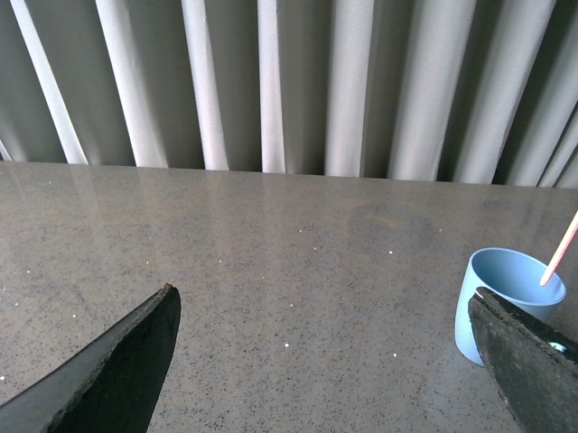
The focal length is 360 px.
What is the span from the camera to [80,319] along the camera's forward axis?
40.7 cm

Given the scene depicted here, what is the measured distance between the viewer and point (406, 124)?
2.208ft

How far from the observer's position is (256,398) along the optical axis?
330 mm

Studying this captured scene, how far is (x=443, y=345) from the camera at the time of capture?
1.249ft

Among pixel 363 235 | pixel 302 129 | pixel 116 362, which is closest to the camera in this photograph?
pixel 116 362

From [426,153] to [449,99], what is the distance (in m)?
0.107

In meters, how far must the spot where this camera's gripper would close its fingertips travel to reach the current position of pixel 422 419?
0.283

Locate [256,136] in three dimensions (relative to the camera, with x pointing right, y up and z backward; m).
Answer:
(-0.067, 0.174, -0.738)

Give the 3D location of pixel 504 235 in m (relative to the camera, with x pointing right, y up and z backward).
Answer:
(0.338, -0.022, -0.560)

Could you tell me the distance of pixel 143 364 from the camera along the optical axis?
3.14 inches

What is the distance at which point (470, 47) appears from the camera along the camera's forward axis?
1.929 feet

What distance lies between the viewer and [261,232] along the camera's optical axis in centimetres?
56.3

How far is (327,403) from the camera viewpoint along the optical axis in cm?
32.6

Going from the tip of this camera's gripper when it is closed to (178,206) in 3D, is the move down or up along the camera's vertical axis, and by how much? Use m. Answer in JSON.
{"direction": "up", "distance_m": 0.049}

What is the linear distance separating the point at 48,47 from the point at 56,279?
0.434 metres

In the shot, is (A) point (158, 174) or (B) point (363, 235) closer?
(B) point (363, 235)

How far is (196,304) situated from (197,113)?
45.5 centimetres

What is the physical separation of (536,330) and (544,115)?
716 mm

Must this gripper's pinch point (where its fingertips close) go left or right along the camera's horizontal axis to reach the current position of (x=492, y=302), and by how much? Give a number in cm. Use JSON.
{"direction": "right", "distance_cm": 4.3}

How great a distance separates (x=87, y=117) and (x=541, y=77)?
845 mm

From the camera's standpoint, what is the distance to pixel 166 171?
759 mm

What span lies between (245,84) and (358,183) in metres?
0.289

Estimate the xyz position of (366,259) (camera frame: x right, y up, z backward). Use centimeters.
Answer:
(10.9, -5.3, -50.6)

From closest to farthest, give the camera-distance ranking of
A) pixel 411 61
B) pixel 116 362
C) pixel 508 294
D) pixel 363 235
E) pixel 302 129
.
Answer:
pixel 116 362, pixel 508 294, pixel 363 235, pixel 411 61, pixel 302 129

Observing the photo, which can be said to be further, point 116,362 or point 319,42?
point 319,42

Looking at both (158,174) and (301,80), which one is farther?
(158,174)

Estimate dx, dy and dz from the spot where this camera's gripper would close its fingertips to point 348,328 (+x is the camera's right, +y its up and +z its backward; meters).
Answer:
(0.057, -0.098, -0.298)
